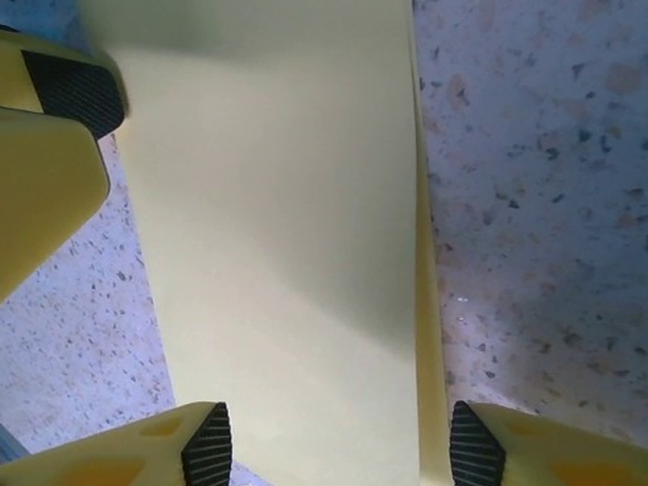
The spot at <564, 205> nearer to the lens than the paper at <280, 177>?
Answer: yes
